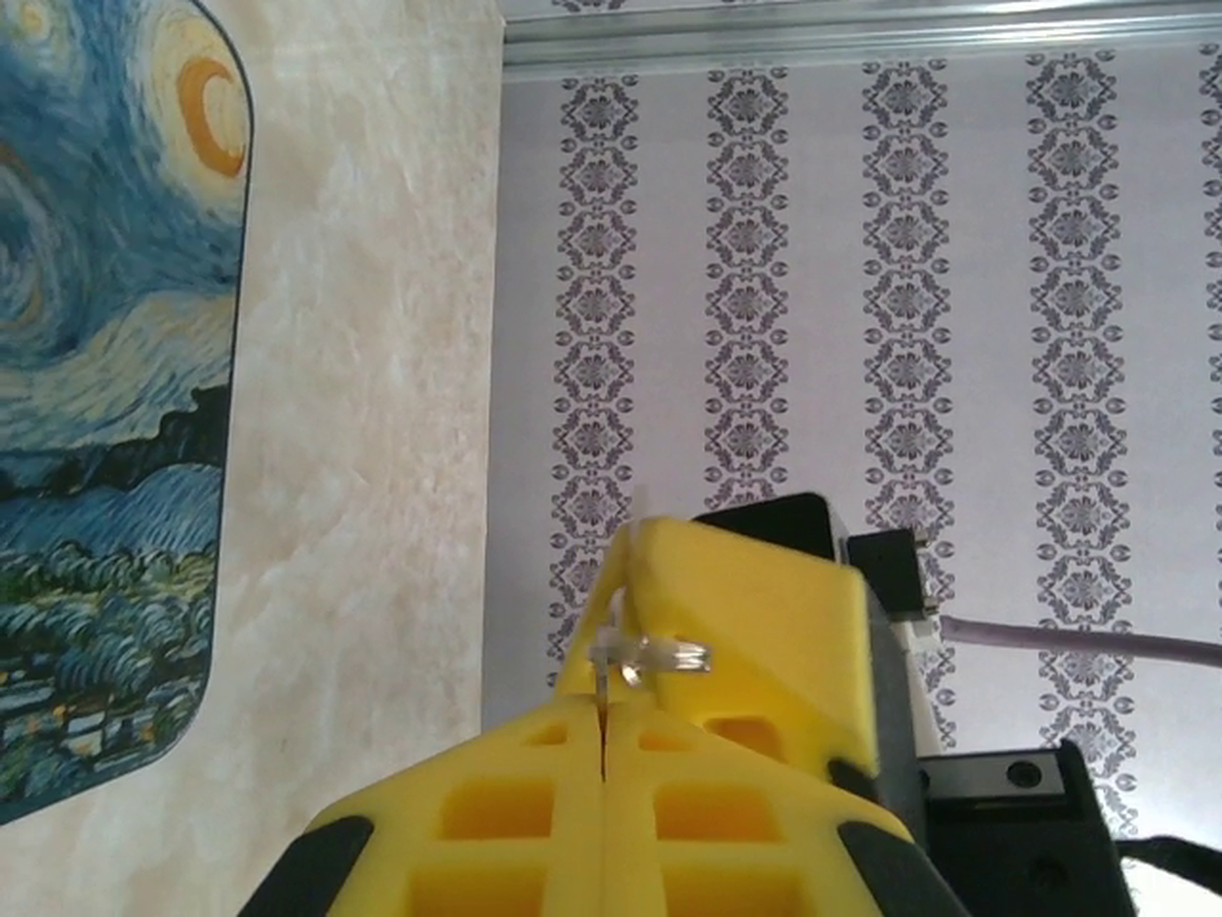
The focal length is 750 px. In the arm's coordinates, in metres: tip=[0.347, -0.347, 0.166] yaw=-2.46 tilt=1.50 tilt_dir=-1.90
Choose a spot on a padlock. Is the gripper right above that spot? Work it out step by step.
Padlock: pixel (659, 656)
Spot straight below the gripper: (604, 739)
Error right in the picture ≈ 0.003 m
Error up in the picture ≈ 0.010 m
Picture right, in the arm's axes = (cos(yaw), sin(yaw)) = (cos(-2.46), sin(-2.46)) = (-0.777, -0.630)
Picture up, in the arm's axes = (-sin(yaw), cos(yaw)) = (0.630, -0.777)
Move = error right × picture right + error up × picture up = 0.003 × (-0.777, -0.630) + 0.010 × (0.630, -0.777) = (0.004, -0.010) m
New position = tip + move = (0.347, -0.347) + (0.004, -0.010) = (0.351, -0.357) m
Length of the move = √(0.004² + (-0.010)²) = 0.011 m
Lined up (within 0.02 m)? 0.011 < 0.02, so yes
